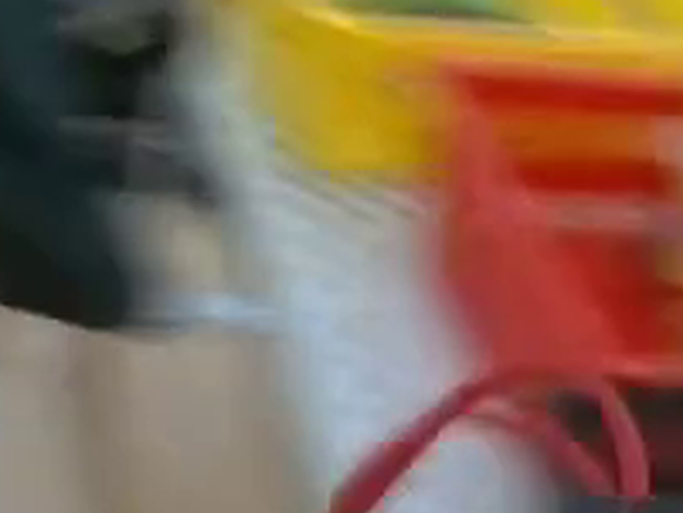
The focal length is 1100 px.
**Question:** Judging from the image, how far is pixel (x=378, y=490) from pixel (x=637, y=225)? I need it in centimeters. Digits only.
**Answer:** 13.4

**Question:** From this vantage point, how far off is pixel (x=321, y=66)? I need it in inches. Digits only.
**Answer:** 12.3

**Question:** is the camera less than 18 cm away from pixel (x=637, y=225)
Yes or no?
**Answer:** No.

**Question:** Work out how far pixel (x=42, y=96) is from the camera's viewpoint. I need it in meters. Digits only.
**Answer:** 0.233

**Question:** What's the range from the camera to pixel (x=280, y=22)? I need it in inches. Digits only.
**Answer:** 12.8

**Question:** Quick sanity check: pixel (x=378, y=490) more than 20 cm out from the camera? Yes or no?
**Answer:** Yes.

